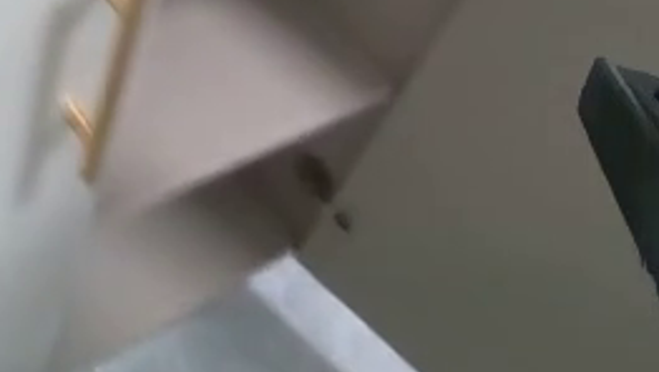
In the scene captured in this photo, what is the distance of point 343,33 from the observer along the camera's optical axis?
0.818 m

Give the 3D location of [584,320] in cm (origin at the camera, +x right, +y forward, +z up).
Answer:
(22.8, 79.0, -11.9)

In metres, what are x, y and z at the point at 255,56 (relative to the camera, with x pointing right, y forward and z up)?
(-0.070, 0.756, 0.122)

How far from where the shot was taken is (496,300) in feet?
2.746

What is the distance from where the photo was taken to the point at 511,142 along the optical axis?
0.744 meters

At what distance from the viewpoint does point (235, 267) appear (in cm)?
95.5

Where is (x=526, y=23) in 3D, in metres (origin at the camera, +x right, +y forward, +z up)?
(0.159, 0.686, 0.134)

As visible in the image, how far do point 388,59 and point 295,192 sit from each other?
0.221 metres

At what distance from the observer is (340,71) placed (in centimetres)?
78.9

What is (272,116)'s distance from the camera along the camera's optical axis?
715mm

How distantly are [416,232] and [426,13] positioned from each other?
23.1 centimetres

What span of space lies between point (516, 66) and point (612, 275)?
0.201 metres

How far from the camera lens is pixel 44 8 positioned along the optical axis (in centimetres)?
34.6

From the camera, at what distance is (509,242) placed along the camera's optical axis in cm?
79.6

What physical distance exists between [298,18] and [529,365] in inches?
16.26

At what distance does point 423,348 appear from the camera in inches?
36.49

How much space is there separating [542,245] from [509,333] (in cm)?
11.8
